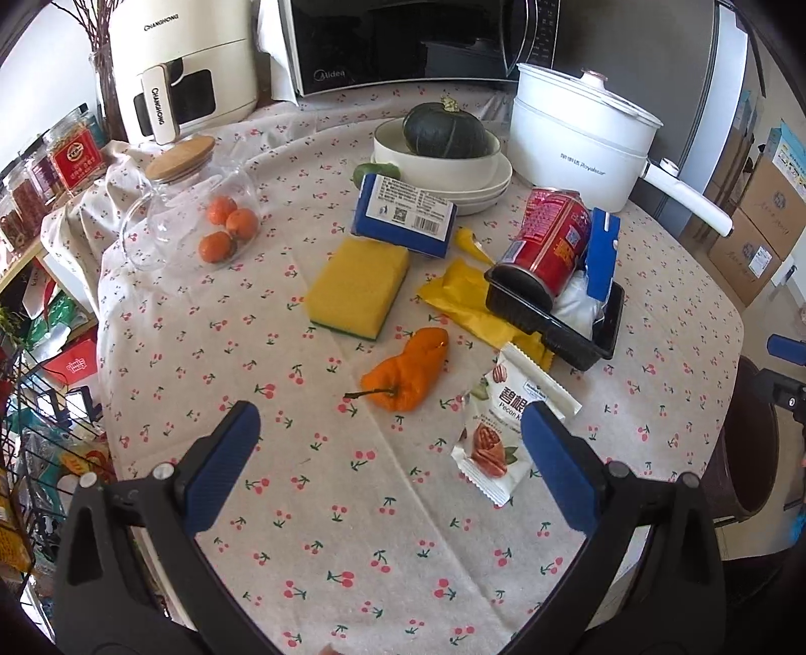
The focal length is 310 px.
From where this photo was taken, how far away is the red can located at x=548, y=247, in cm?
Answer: 17.6 cm
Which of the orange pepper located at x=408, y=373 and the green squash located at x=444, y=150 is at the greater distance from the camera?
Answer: The green squash
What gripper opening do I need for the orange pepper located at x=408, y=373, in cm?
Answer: 3.4 cm
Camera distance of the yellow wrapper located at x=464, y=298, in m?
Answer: 0.250 m
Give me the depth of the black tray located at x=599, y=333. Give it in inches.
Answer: 7.5 in
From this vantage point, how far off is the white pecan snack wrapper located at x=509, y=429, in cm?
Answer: 18.9 cm
